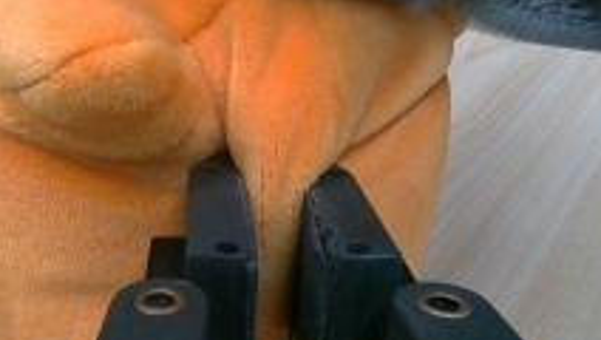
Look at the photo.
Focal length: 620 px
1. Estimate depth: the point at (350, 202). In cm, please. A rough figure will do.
9 cm.
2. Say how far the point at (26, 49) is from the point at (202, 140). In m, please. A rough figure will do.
0.03 m.
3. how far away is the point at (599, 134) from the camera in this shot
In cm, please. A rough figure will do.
26 cm.
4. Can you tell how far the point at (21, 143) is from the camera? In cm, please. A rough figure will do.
10 cm.
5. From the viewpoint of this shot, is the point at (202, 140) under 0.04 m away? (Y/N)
N.
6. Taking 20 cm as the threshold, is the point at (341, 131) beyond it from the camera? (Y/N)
N.
